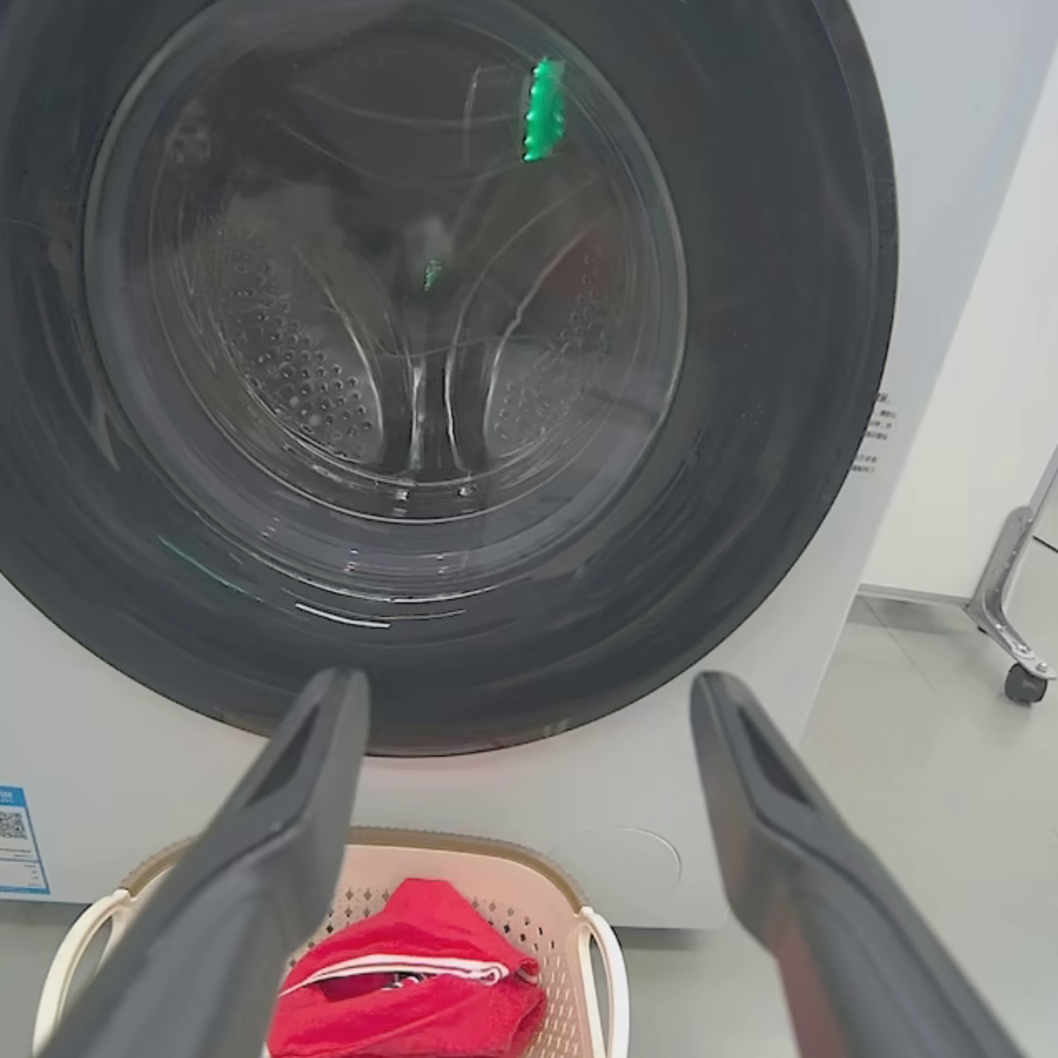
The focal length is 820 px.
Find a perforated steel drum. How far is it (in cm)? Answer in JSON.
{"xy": [260, 375], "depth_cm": 45.3}
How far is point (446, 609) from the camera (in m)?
0.453
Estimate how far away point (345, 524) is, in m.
0.457
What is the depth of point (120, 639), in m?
0.445
